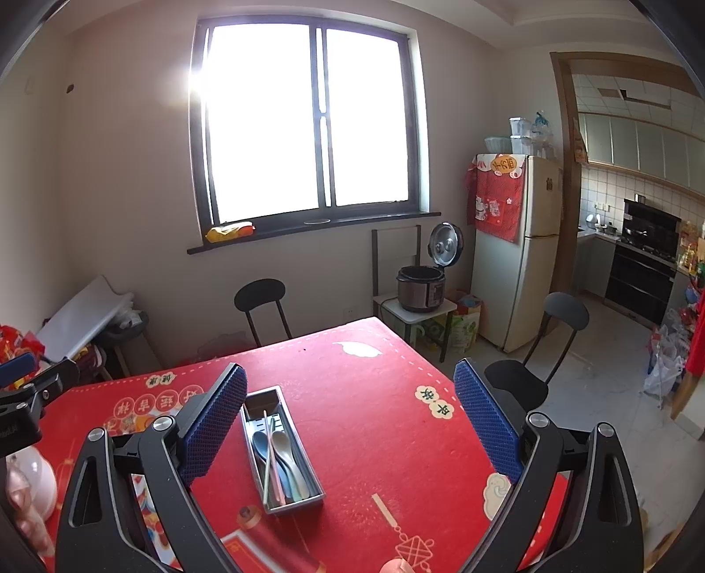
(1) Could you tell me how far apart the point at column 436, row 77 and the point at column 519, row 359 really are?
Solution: ~2.11 m.
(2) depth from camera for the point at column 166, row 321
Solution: ~1.24 m.
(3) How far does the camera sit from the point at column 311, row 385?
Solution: ~0.62 m.
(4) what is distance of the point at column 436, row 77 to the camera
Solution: ~1.39 m.
